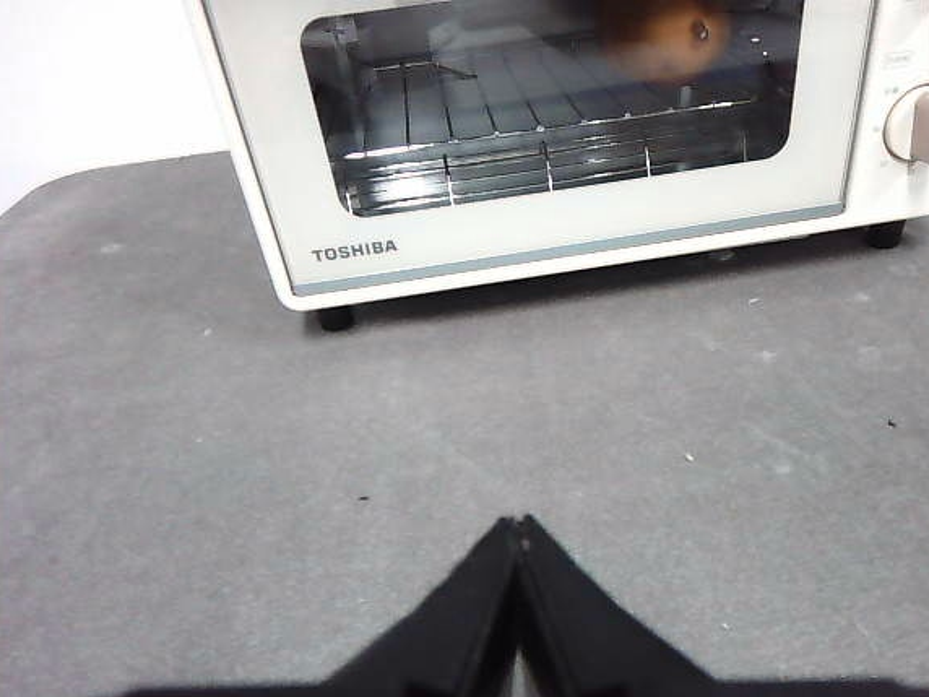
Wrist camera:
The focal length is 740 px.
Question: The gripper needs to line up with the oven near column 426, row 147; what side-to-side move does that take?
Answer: 43 millimetres to the left

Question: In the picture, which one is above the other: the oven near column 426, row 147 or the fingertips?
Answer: the oven near column 426, row 147

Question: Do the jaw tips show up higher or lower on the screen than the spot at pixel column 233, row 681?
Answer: higher

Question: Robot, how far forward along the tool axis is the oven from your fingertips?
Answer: approximately 261 millimetres

